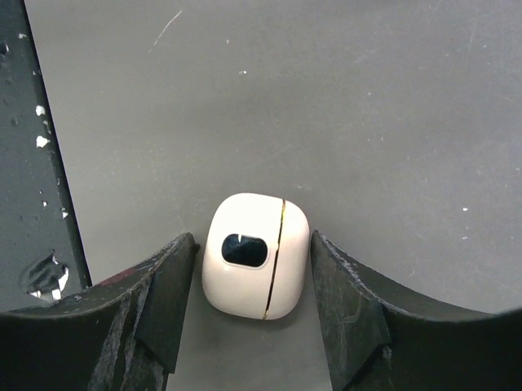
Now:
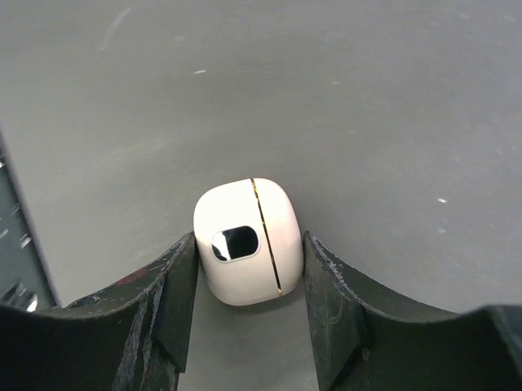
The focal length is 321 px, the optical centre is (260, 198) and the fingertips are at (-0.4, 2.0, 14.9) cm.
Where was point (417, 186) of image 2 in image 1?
[440, 193]
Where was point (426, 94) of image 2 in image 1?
[451, 111]
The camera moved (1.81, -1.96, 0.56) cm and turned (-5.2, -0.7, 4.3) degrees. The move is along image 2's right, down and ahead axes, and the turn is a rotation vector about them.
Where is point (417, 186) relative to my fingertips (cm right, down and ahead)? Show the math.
In image 1: (440, 193)
Lens distortion: small
Corrected for the turn = (440, 193) rotated by (5.2, 0.7, -4.3) degrees = (445, 150)
Parallax in y = 150 − 186 = -36 px
Pixels from centre = 150 − 198 = -48 px
Depth = (focal length × move down − pixels from centre × move ahead) / parallax = (321 × (-1.96) − (-48) × 0.56) / (-36) = (-629.16 − (-26.88)) / (-36) = -602.28 / (-36) = 16.7 cm
Right of the camera = (x − centre x) × depth / focal length = (417 − 260) × 16.7 / 321 = 8.2 cm
Down from the camera = (y − centre y) × depth / focal length = (186 − 198) × 16.7 / 321 = -0.6 cm
From the fingertips = (right, down, depth) − fingertips = (8.2, -0.6, 16.7) − (-0.4, 2.0, 14.9) = (8.6, -2.6, 1.8) cm
Between the fingers? no
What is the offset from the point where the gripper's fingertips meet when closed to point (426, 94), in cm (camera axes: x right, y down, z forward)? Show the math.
In image 1: (451, 111)
Lens distortion: small
Corrected for the turn = (451, 111) rotated by (5.2, 0.7, -4.3) degrees = (454, 63)
Parallax in y = 63 − 94 = -31 px
Pixels from centre = 63 − 198 = -135 px
Depth = (focal length × move down − pixels from centre × move ahead) / parallax = (321 × (-1.96) − (-135) × 0.56) / (-31) = (-629.16 − (-75.6)) / (-31) = -553.56 / (-31) = 17.9 cm
Right of the camera ≈ 9.4 cm
Down from the camera ≈ -5.9 cm
From the fingertips = (right, down, depth) − fingertips = (9.4, -5.9, 17.9) − (-0.4, 2.0, 14.9) = (9.8, -7.9, 3.0) cm
Between the fingers? no
